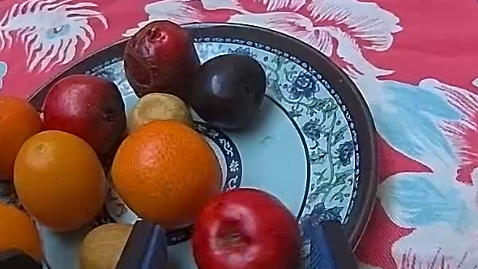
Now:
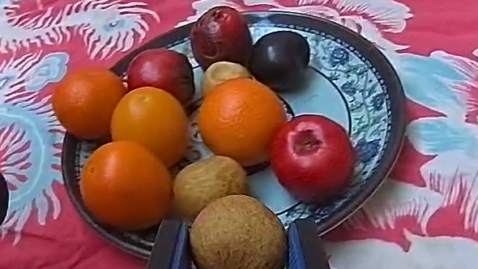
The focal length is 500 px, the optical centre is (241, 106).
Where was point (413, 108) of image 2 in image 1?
[391, 159]
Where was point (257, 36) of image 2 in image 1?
[203, 59]
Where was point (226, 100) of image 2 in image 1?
[142, 150]
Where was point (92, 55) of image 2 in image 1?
[31, 67]
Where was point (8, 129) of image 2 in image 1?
out of view
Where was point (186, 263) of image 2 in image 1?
on the gripper
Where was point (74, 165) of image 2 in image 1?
out of view
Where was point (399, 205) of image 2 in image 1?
out of view
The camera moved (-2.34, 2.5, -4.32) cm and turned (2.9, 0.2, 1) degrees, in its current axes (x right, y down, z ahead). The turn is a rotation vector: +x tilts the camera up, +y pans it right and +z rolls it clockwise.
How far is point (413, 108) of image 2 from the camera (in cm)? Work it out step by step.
Same point in image 1: (391, 159)
Lens distortion: too large to triangulate
Depth by eye ≈ 21.0 cm
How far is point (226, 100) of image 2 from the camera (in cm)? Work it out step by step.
Same point in image 1: (142, 150)
Lens distortion: small
Without the rotation = (142, 150) rotated by (-2.9, -0.2, -1) degrees = (141, 177)
Shift in x = 141 - 226 = -85 px
Pixels from centre = 141 - 241 = -100 px
Depth = (focal length × move right - pixels from centre × move ahead) / shift = (500 × (-2.34) - (-100) × (-4.32)) / (-85) = (-1170 - 432) / (-85) = -1602 / (-85) = 18.8 cm
